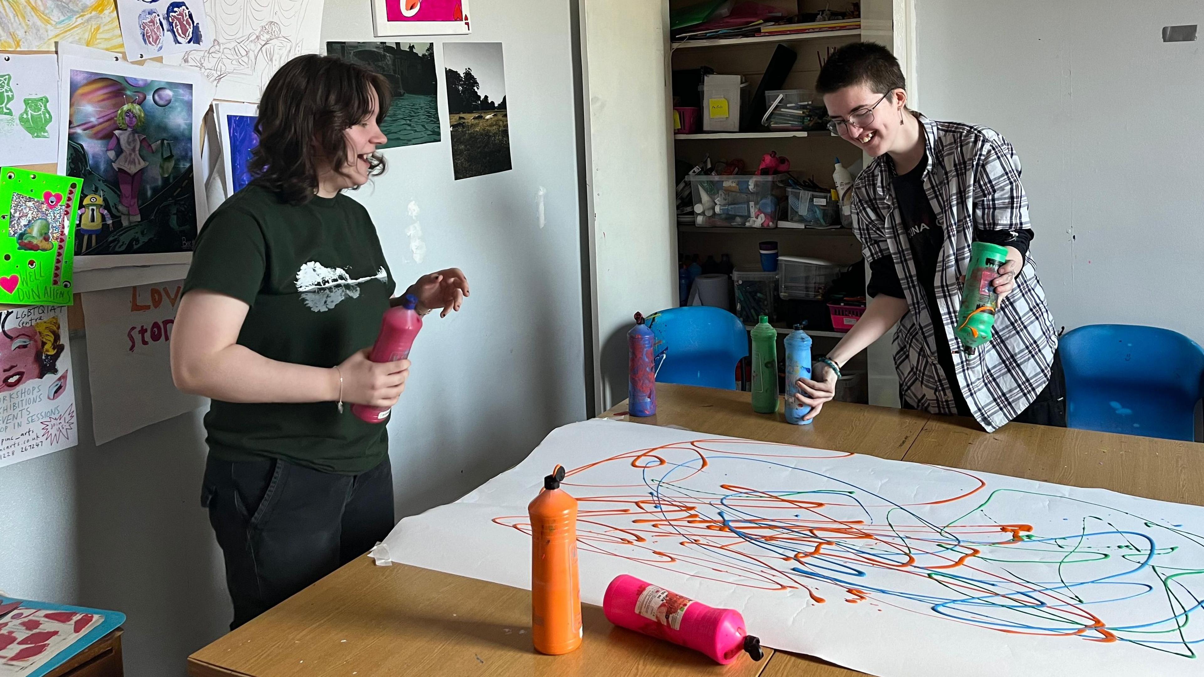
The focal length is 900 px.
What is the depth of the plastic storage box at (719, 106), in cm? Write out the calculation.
Edges: (722, 74), (722, 131)
Actual size ≈ 22.4 cm
Apparent size = 131 - 74 = 57 px
Distance = focal length × actual size / apparent size = 900 × 22.4 / 57 = 353.7 cm
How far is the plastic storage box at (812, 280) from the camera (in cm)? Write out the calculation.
Edges: (777, 271), (840, 271)
Actual size ≈ 25.0 cm
Apparent size = 840 - 777 = 63 px
Distance = focal length × actual size / apparent size = 900 × 25.0 / 63 = 357.1 cm
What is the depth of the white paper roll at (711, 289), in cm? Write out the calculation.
Edges: (688, 296), (730, 296)
Actual size ≈ 17.3 cm
Apparent size = 730 - 688 = 42 px
Distance = focal length × actual size / apparent size = 900 × 17.3 / 42 = 370.7 cm
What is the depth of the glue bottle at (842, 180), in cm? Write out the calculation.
Edges: (834, 157), (845, 202)
Actual size ≈ 17.1 cm
Apparent size = √((845 - 834)² + (202 - 157)²) = 46 px
Distance = focal length × actual size / apparent size = 900 × 17.1 / 46 = 334.6 cm
